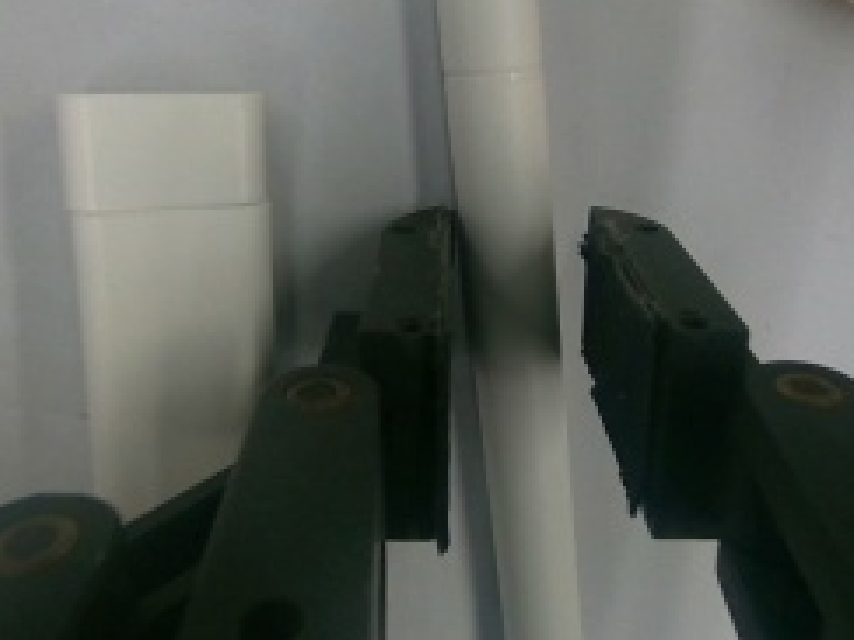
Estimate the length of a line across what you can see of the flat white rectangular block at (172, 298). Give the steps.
Real size ≈ 1.9 cm
Edges: (77, 306), (272, 291)
Size in pixels = √((272 - 77)² + (306 - 291)²) = 196 px
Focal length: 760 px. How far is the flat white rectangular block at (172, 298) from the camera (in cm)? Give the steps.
Depth = focal length × real size / size in pixels = 760 × 1.9 / 196 = 7.4 cm
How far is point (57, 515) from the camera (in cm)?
5.7
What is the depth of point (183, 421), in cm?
8.0
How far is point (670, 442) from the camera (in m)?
0.073
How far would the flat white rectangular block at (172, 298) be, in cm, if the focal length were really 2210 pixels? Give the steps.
Depth = focal length × real size / size in pixels = 2210 × 1.9 / 196 = 21.4 cm
